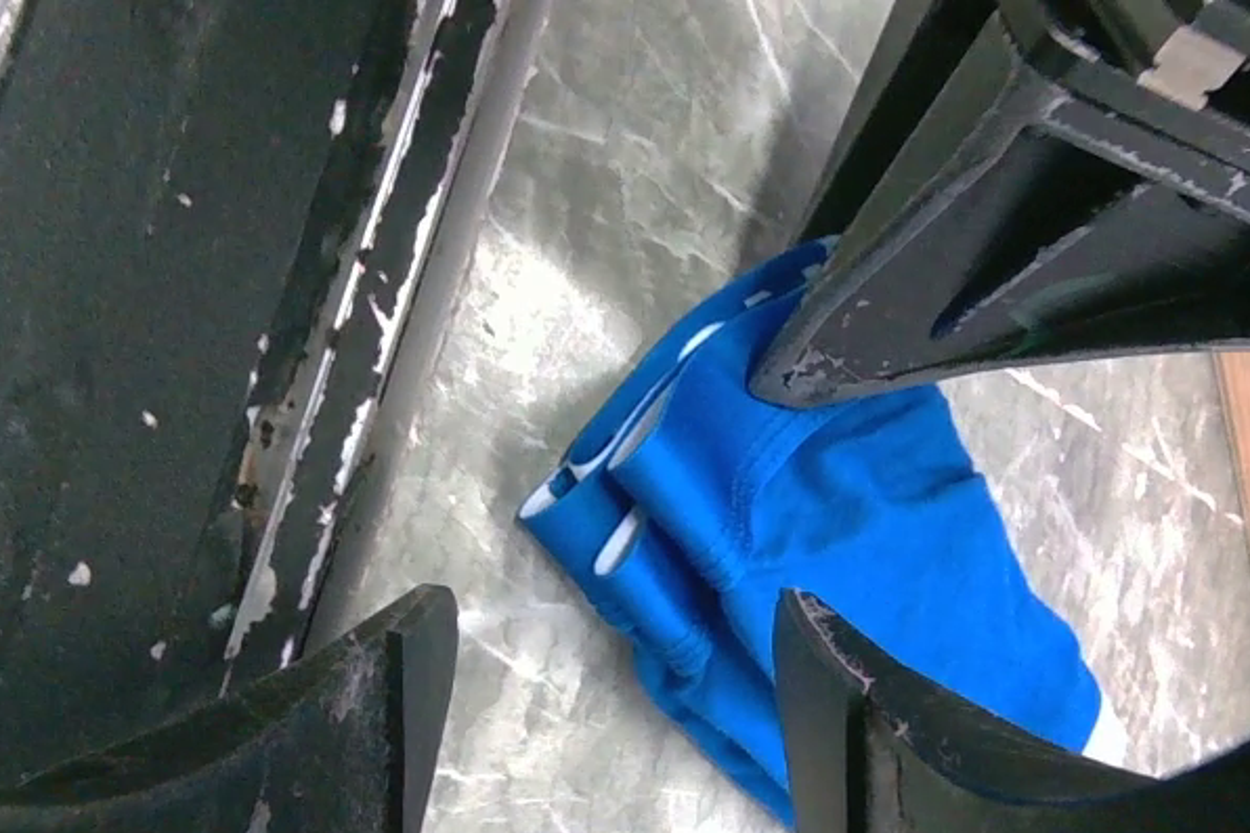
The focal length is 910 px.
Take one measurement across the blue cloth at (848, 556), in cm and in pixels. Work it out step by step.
Physical span ≈ 9.2 cm
Opposite edges: (654, 700), (971, 466)
Span in pixels = √((971 − 654)² + (700 − 466)²) = 394 px
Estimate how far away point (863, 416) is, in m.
0.194
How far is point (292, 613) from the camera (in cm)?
15.0
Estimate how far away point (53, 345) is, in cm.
12.3
